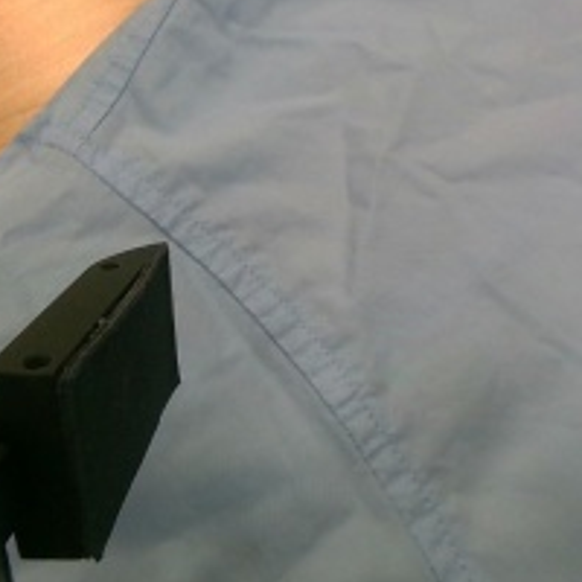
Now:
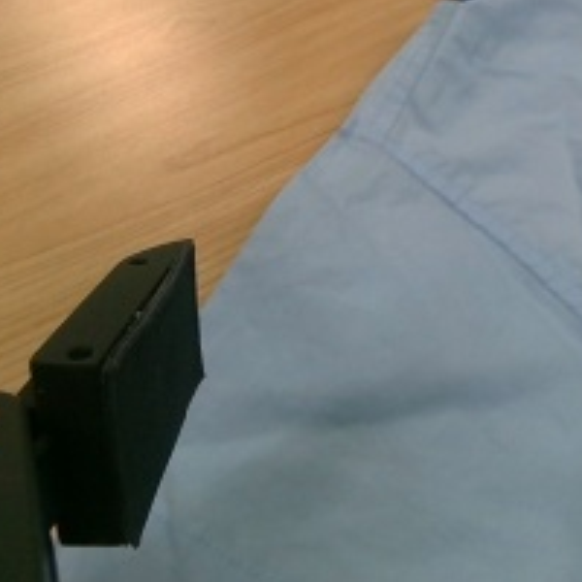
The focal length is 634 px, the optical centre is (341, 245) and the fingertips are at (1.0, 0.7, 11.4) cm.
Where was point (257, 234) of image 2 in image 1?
out of view
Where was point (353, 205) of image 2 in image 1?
[13, 241]
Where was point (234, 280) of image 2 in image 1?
out of view
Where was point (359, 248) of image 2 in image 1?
[0, 309]
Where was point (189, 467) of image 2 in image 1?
out of view
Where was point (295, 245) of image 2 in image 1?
out of view
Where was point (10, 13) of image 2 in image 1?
out of view
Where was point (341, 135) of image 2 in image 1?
[21, 141]
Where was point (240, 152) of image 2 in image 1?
out of view
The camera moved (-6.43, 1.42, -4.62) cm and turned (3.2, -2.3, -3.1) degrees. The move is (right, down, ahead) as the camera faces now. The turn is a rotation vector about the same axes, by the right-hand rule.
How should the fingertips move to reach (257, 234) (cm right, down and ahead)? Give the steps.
In image 1: out of view, so can't triangulate
Estimated depth ≈ 16.2 cm
Right of the camera = (x - centre x) · depth / focal length = (257 - 341) · 16.2 / 634 = -2.1 cm
Down from the camera = (y - centre y) · depth / focal length = (234 - 245) · 16.2 / 634 = -0.3 cm
From the fingertips = (right, down, depth) - fingertips = (-2.1, -0.3, 16.2) - (1.0, 0.7, 11.4) = (-3.1, -1.0, 4.8) cm
Would the fingertips close on that exact spot? no
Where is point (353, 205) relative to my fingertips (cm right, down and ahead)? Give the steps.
In image 1: (13, 241)
Lens distortion: small
With the camera's turn undone = (13, 241) rotated by (-3.2, 2.3, 3.1) degrees = (44, 259)
Shift in x = 44 - 353 = -309 px
Pixels from centre = 44 - 341 = -297 px
Depth = (focal length · move right - pixels from centre · move ahead) / shift = (634 · (-6.43) - (-297) · (-4.62)) / (-309) = (-4076.62 - 1372.14) / (-309) = -5448.76 / (-309) = 17.6 cm
Right of the camera = (x - centre x) · depth / focal length = (353 - 341) · 17.6 / 634 = 0.3 cm
Down from the camera = (y - centre y) · depth / focal length = (205 - 245) · 17.6 / 634 = -1.1 cm
From the fingertips = (right, down, depth) - fingertips = (0.3, -1.1, 17.6) - (1.0, 0.7, 11.4) = (-0.7, -1.8, 6.2) cm
Would the fingertips close on that exact spot? no
